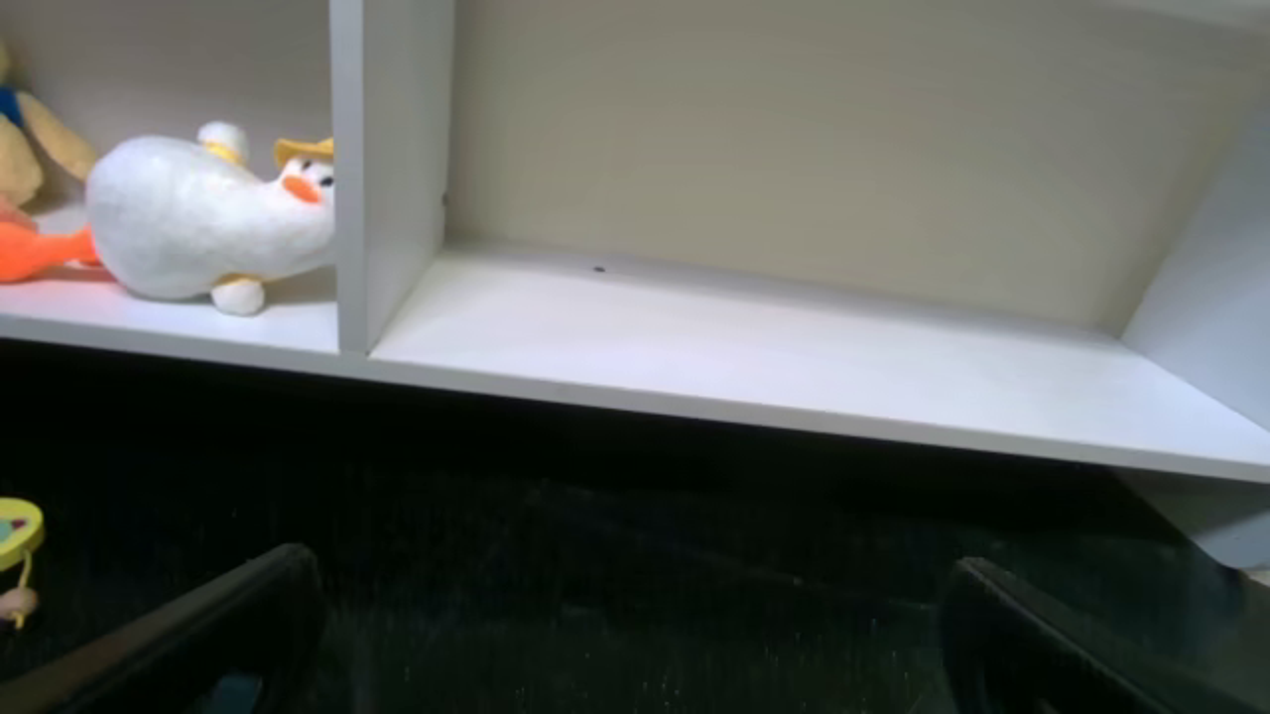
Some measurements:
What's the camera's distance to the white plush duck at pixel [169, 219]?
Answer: About 0.288 m
